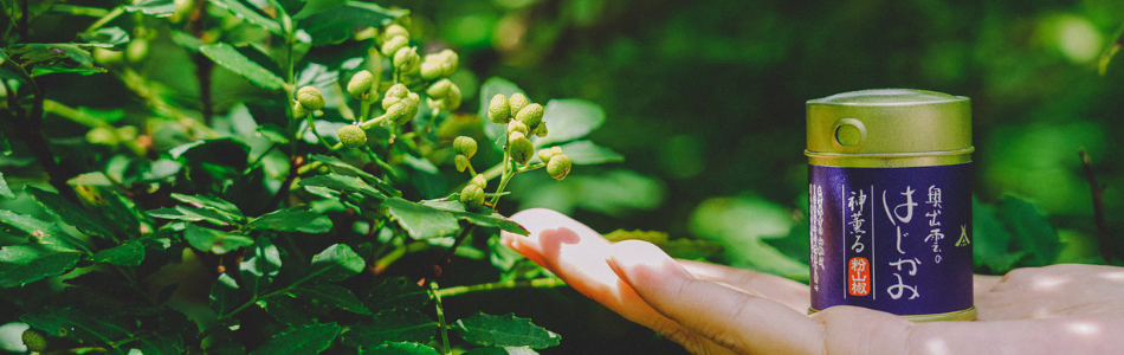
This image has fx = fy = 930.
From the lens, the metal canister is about 25 centimeters away.
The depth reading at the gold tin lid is 25 centimeters.
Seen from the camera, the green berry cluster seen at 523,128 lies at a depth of 23 centimeters.
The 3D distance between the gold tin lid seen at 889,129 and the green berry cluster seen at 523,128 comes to 10 centimeters.
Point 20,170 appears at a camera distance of 26 centimeters.
